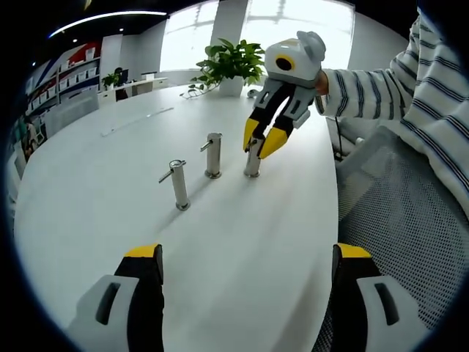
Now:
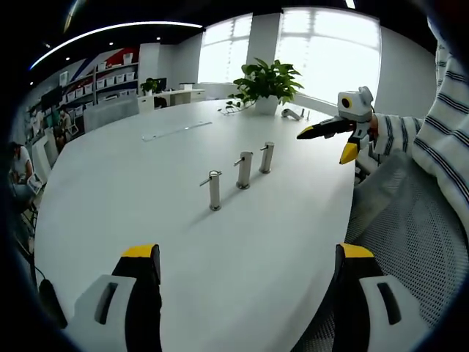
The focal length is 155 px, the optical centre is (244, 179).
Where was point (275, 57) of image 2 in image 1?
[241, 39]
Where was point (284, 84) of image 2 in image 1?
[250, 64]
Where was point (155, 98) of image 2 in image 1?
[117, 92]
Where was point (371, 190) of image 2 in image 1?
[355, 170]
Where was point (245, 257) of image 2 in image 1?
[230, 264]
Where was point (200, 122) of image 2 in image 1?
[161, 109]
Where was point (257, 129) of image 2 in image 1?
[223, 111]
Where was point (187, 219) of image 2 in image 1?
[152, 225]
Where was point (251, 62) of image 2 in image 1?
[215, 43]
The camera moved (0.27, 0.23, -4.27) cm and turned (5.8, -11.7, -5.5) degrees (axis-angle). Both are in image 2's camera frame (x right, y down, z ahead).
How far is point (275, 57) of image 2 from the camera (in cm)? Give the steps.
In image 1: (241, 39)
Lens distortion: too large to triangulate
Depth: about 204.2 cm
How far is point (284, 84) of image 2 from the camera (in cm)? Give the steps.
In image 1: (250, 64)
Lens distortion: too large to triangulate
Depth: about 72.9 cm
